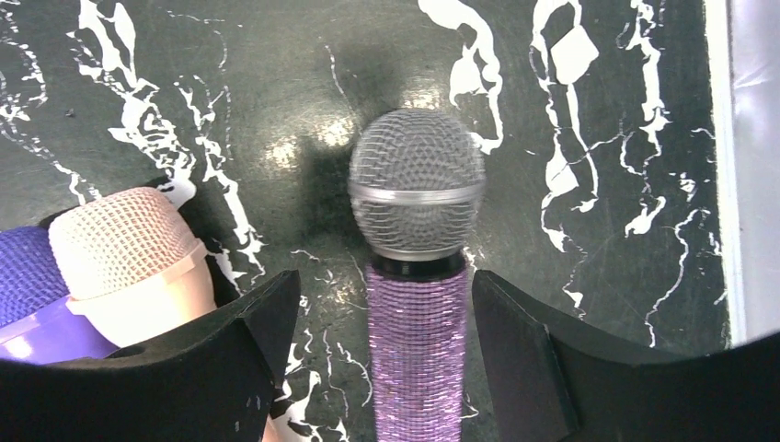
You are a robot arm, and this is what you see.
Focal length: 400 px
Right now, the plain purple microphone at <415, 166> is 4 centimeters from the gripper tips.
